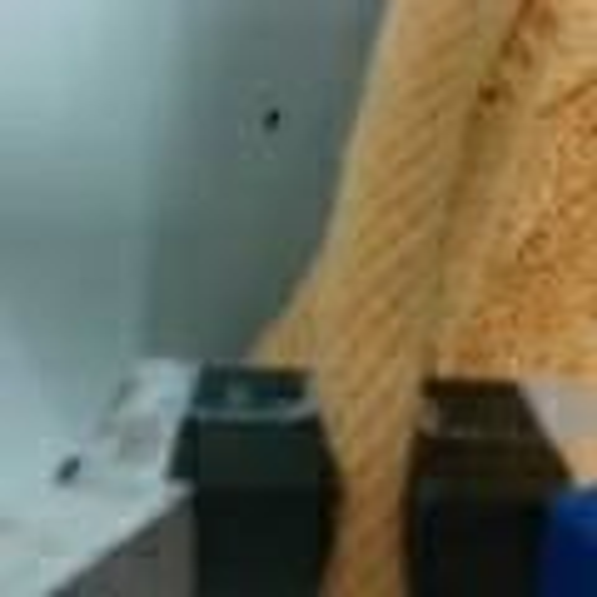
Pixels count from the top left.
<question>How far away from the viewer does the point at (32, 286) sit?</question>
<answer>13.2 centimeters.</answer>
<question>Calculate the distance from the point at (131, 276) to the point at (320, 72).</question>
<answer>4.8 centimeters.</answer>
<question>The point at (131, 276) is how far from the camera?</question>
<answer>13.3 centimeters.</answer>
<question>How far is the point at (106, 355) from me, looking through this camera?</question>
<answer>13.7 centimeters.</answer>
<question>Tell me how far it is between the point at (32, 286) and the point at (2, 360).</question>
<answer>1.5 centimeters.</answer>
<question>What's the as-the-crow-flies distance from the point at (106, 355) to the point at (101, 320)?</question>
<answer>0.7 centimeters.</answer>
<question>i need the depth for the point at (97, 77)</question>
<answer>12.4 centimeters.</answer>
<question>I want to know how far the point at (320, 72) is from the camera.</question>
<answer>12.6 centimeters.</answer>
